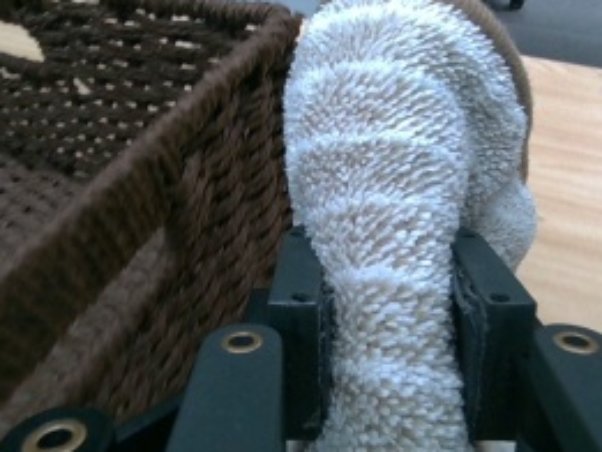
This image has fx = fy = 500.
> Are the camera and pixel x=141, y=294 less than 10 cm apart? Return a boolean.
False
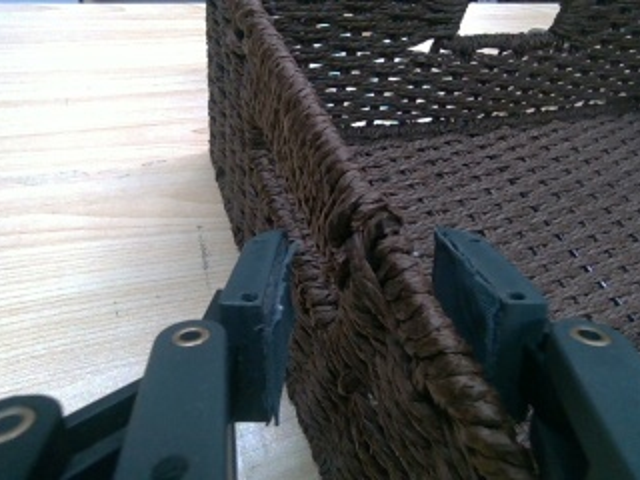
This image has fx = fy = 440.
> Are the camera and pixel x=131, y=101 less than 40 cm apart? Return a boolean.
True
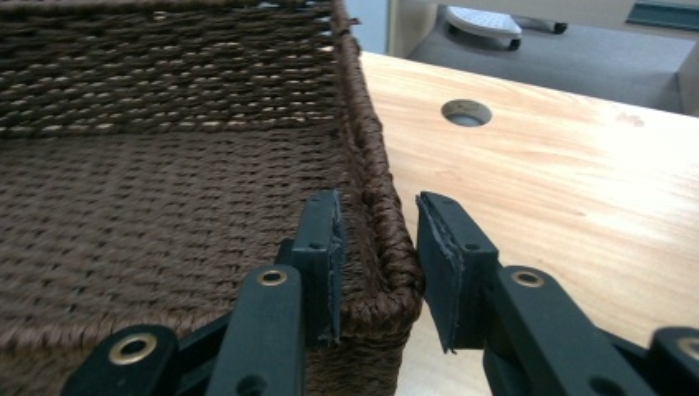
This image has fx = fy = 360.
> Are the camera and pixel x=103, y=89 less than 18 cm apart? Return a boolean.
False
